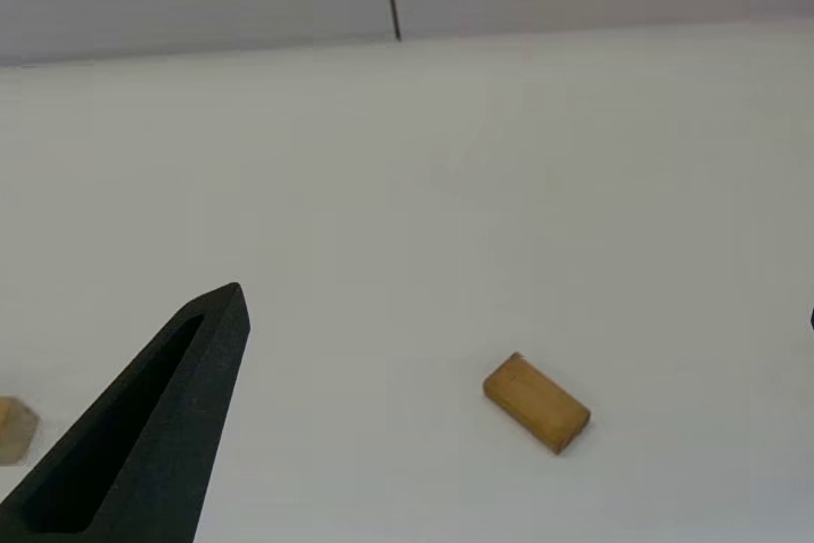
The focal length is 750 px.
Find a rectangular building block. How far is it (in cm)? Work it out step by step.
Location: (537, 401)
Edge pixels: (496, 368), (577, 437)
Apparent size = √((577 - 496)² + (437 - 368)²) = 106 px
Physical size ≈ 6.3 cm
Distance = focal length × physical size / apparent size = 750 × 6.3 / 106 = 44.6 cm
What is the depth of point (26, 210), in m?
0.554
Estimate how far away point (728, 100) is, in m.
0.602
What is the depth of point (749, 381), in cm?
46.0
